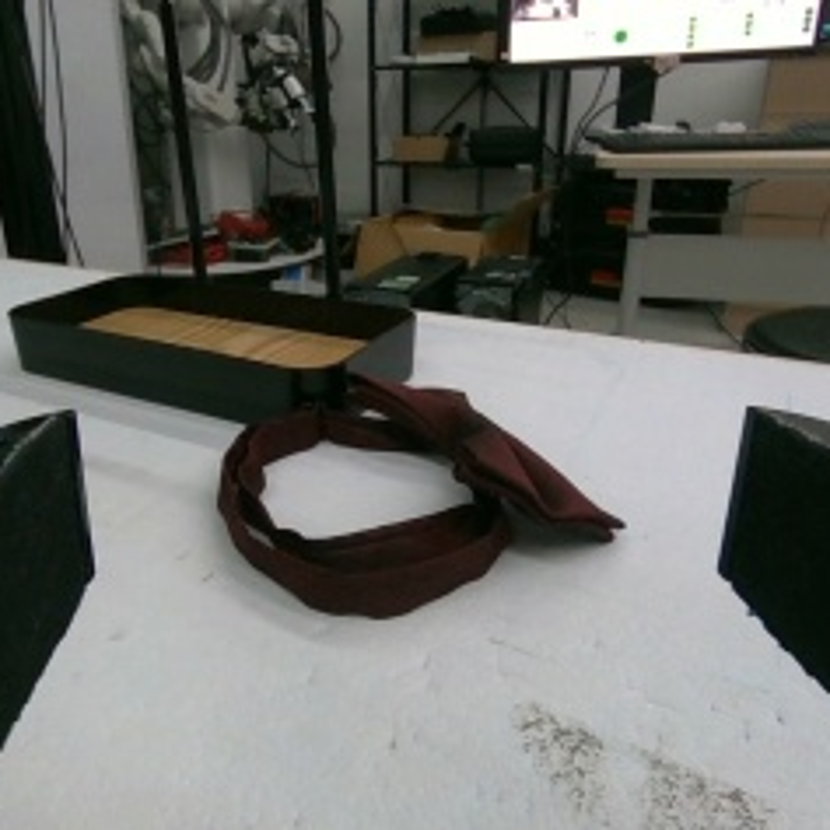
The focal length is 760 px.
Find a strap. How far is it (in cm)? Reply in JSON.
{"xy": [372, 572], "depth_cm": 20.4}
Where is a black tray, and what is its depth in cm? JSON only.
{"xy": [197, 379], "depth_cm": 33.1}
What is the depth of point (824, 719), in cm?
16.9
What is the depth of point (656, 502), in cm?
25.8
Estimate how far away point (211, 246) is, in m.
2.851
